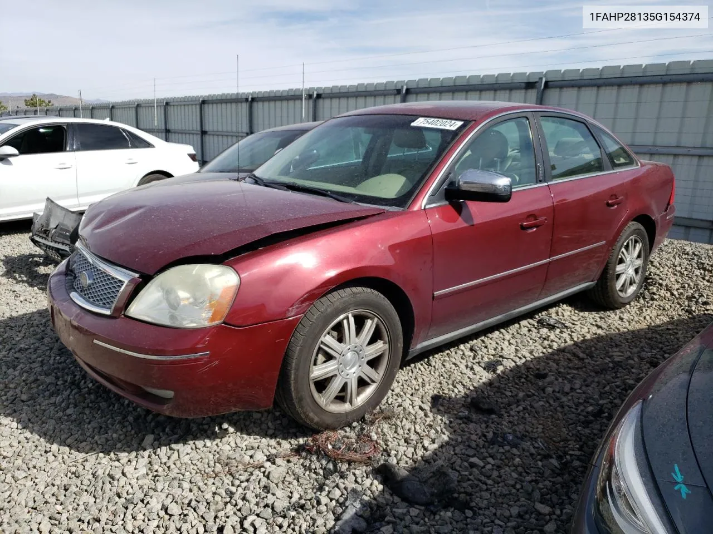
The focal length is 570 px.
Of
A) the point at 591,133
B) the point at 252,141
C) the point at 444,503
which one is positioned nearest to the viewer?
the point at 444,503

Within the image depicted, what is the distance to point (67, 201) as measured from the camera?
23.8ft

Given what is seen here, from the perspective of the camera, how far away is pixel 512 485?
2605mm

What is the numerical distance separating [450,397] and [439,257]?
0.85 m

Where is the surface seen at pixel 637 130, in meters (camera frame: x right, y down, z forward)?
(4.40, -2.14, 8.89)

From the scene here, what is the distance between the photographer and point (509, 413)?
3.19 m

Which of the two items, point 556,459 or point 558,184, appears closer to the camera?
point 556,459

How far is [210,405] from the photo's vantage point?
2529mm

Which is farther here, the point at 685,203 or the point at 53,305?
the point at 685,203

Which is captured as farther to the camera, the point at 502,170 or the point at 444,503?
the point at 502,170

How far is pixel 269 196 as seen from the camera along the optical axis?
10.5 ft

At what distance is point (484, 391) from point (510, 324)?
113 centimetres

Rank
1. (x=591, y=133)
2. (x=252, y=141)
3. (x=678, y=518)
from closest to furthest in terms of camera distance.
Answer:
(x=678, y=518) < (x=591, y=133) < (x=252, y=141)

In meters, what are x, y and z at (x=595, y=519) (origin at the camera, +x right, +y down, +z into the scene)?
(0.72, 0.76, 1.70)

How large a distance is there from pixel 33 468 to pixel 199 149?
15985 mm

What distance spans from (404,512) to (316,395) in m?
0.67

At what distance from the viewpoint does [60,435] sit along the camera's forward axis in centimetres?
286

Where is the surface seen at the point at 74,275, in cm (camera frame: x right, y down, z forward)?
(-151, 5, 305)

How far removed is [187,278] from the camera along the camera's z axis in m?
2.45

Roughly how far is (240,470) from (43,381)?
4.89ft

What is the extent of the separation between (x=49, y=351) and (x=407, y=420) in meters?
2.36

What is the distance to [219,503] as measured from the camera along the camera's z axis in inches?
95.3

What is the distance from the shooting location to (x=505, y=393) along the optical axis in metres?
3.40
